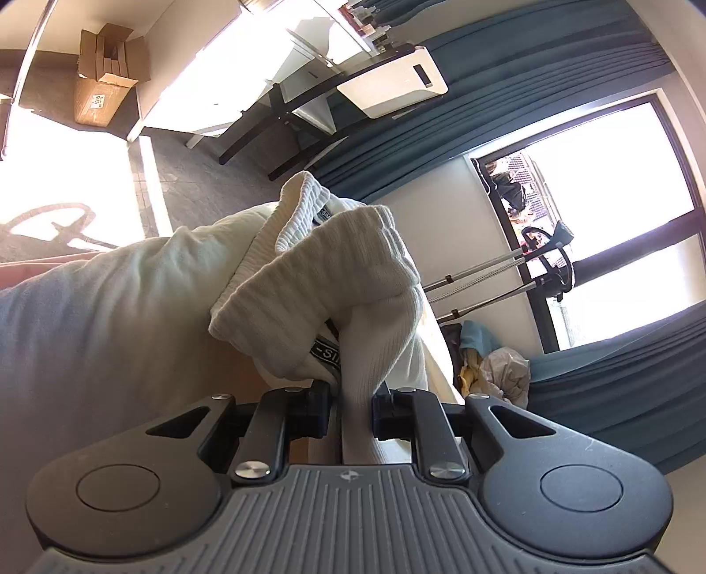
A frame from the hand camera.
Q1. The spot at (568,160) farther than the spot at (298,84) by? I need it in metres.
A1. 0.44 meters.

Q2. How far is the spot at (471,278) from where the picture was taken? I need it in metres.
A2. Its depth is about 1.70 meters.

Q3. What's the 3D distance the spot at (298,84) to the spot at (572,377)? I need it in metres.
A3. They're about 1.95 meters apart.

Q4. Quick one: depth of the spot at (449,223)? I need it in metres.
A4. Approximately 1.71 meters.

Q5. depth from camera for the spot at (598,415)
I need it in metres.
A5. I'd estimate 1.45 meters.

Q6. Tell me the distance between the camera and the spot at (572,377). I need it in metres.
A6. Close to 1.48 meters.

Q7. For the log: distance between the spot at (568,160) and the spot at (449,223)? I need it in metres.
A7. They're about 0.88 meters apart.

